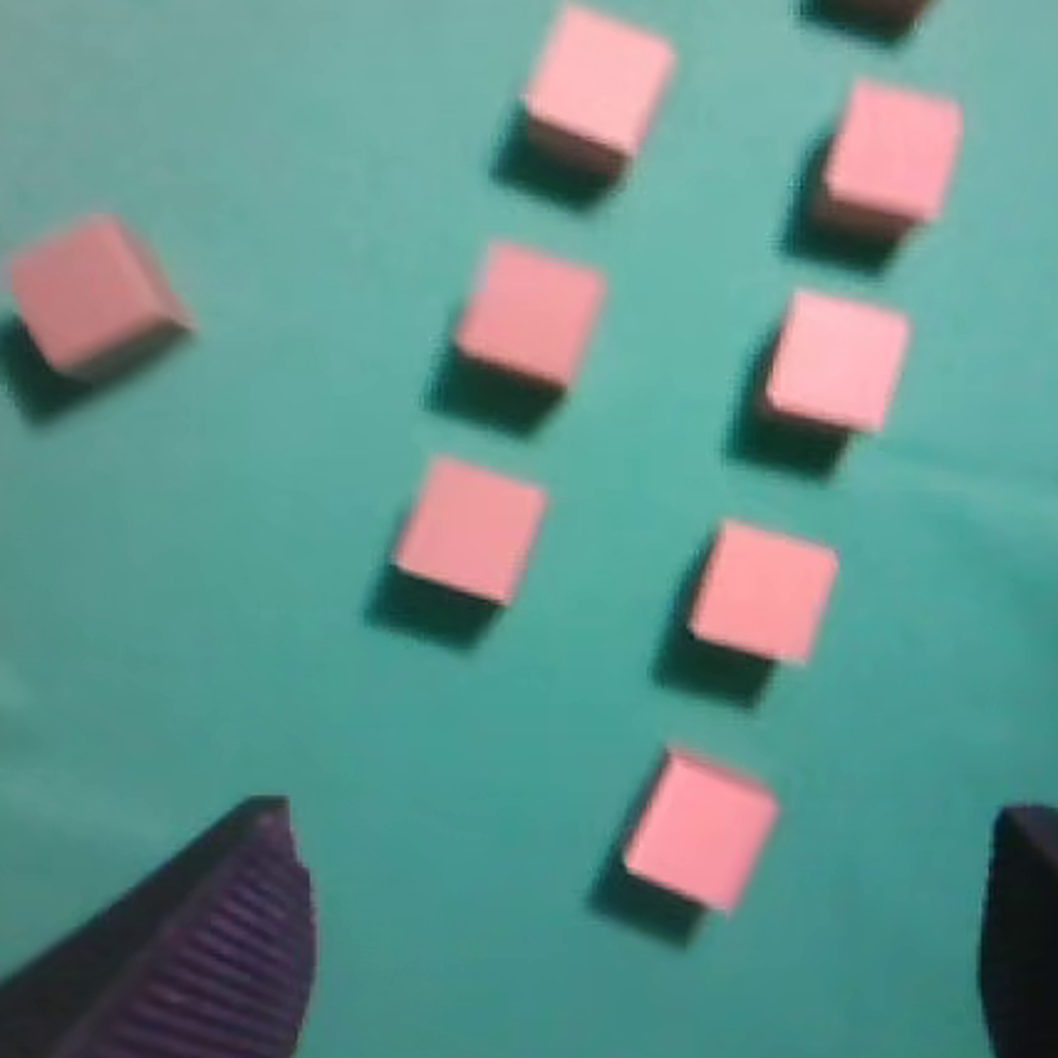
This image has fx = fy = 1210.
1. Do you know how wide the lone cube is?
3.6 cm
2. Find the distance between the lone cube and the camera.
30.2 cm
